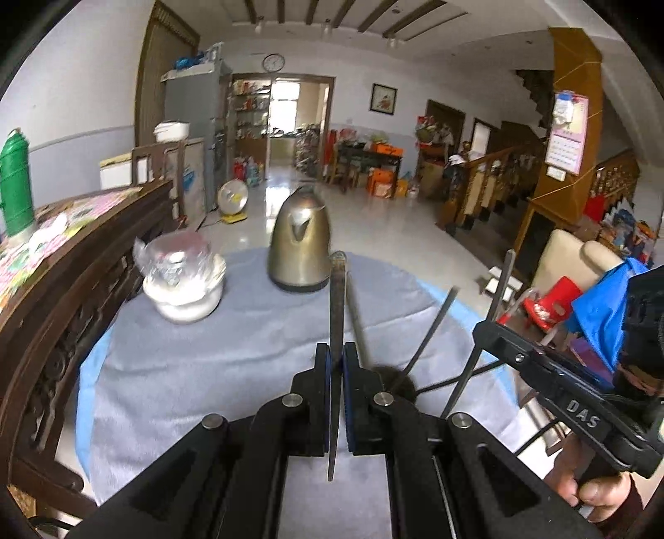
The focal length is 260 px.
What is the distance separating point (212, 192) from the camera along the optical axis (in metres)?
2.490

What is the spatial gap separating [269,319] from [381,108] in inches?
183.73

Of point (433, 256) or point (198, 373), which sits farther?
point (433, 256)

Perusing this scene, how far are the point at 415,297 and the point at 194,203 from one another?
2193 millimetres

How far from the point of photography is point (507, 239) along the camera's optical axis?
7.559 feet

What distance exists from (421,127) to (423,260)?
11.107ft

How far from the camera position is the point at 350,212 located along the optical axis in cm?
310.7

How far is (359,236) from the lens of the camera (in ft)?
8.212

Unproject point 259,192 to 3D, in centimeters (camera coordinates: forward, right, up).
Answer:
(349.8, -106.1, 136.2)

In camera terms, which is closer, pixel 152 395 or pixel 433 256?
pixel 152 395

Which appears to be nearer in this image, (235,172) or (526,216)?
(526,216)

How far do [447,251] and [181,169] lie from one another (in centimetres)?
251.6

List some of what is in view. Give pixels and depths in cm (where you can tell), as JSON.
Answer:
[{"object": "kettle", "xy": [300, 245], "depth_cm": 53.7}, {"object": "bowl", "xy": [185, 290], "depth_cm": 40.9}, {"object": "chopstick", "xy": [337, 332]}, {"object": "grey-clothed counter", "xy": [208, 357], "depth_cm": 40.5}]

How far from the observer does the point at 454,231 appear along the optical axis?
2.869m

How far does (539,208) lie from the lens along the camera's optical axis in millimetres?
1519

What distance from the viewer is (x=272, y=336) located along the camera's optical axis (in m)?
0.473

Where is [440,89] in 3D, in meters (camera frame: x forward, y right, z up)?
(3.491, 2.089, 3.745)

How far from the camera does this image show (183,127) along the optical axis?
159.7cm
